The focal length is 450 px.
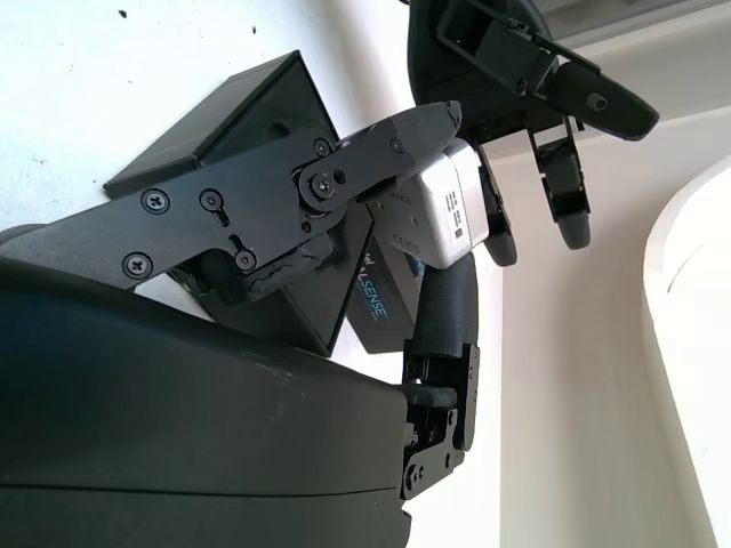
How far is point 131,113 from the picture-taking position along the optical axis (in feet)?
0.482

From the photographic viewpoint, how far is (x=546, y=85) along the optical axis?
0.689 feet

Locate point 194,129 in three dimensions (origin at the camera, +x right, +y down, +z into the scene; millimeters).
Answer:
(-58, -47, 144)

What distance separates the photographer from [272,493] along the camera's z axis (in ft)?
0.225

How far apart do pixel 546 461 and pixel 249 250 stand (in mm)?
759

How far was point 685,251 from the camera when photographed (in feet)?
2.925

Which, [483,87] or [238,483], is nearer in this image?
[238,483]

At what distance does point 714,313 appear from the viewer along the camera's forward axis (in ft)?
2.681

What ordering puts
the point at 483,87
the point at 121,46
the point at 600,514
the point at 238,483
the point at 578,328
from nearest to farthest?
the point at 238,483 < the point at 121,46 < the point at 483,87 < the point at 600,514 < the point at 578,328

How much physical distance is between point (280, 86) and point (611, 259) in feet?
3.081

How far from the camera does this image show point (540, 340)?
0.847 meters

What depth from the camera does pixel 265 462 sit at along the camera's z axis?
0.068 m

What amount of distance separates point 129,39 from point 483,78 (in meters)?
0.169

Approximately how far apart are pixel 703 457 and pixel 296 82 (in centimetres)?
75.1

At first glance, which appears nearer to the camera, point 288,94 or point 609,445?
point 288,94

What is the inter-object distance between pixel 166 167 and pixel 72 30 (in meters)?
0.053

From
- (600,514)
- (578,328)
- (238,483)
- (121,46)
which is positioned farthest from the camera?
(578,328)

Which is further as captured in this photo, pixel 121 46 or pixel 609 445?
pixel 609 445

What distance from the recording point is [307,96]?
17.6 cm

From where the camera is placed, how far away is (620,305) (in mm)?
861

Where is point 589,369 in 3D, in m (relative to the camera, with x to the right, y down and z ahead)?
(0.381, 0.168, 0.792)

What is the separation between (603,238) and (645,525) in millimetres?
570

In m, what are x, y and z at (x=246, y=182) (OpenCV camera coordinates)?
(-0.024, -0.017, 0.083)
